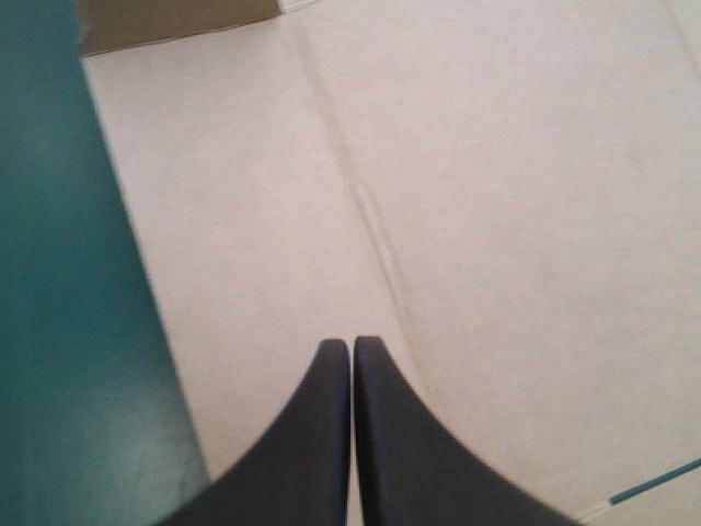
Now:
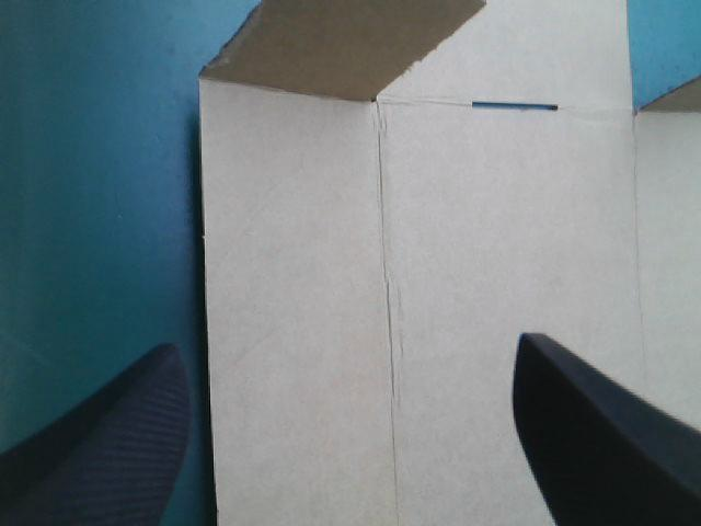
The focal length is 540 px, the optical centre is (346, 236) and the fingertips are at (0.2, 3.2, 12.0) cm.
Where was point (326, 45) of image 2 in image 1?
out of view
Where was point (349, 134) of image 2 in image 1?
[263, 53]
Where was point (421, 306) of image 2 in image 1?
[400, 197]
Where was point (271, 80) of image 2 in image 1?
[154, 33]
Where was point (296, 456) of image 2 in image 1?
[284, 382]
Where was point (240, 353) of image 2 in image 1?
[191, 294]
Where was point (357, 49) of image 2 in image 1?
out of view
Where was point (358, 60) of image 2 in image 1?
out of view
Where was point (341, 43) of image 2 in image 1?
out of view
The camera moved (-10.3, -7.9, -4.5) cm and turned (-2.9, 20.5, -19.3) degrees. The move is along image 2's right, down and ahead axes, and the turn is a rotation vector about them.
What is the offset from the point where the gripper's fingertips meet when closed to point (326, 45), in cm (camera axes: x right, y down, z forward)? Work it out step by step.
Match in image 1: out of view, so can't triangulate
Depth by eye: about 23.4 cm
Right of the camera = (x - centre x) * depth / focal length = (326 - 346) * 23.4 / 540 = -0.9 cm
Down from the camera = (y - centre y) * depth / focal length = (45 - 236) * 23.4 / 540 = -8.3 cm
Offset = (right, down, depth) - fingertips = (-0.9, -8.3, 23.4) - (0.2, 3.2, 12.0) = (-1.1, -11.5, 11.4) cm
Between the fingers? no
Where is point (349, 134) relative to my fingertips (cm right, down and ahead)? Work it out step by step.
Match in image 1: (263, 53)
Lens distortion: small
Without the rotation = (263, 53) rotated by (2.9, -20.5, 19.3) degrees = (128, -54)
Parallax in x = 128 - 349 = -221 px
Pixels from centre = 128 - 346 = -218 px
Depth = (focal length * move right - pixels from centre * move ahead) / parallax = (540 * (-10.3) - (-218) * (-4.5)) / (-221) = (-5562 - 981) / (-221) = -6543 / (-221) = 29.6 cm
Right of the camera = (x - centre x) * depth / focal length = (349 - 346) * 29.6 / 540 = 0.2 cm
Down from the camera = (y - centre y) * depth / focal length = (134 - 236) * 29.6 / 540 = -5.6 cm
Offset = (right, down, depth) - fingertips = (0.2, -5.6, 29.6) - (0.2, 3.2, 12.0) = (0.0, -8.8, 17.6) cm
Between the fingers? no
